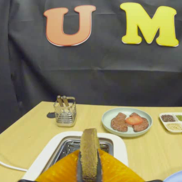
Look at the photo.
Q: Compute the depth of the toaster at <75, 145> in camera coordinates. Measure in m. Digits only.
A: 0.198
Q: i need the depth for the desk at <157, 148>
Measure in m. Digits only.
A: 0.355
Q: From where this photo was taken, how far away is the surface at <105, 79>? Measure in m. Digits only.
A: 0.788
Q: Is the surface at <163, 53> at a shallower depth than the surface at <23, 94>?
A: Yes.
